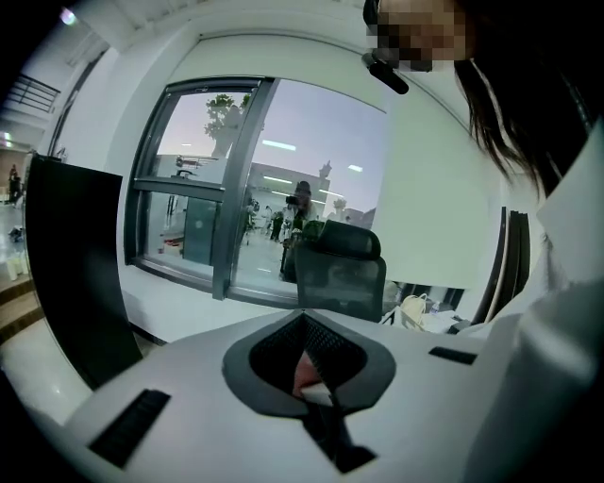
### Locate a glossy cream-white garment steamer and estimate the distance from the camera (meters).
glossy cream-white garment steamer not found

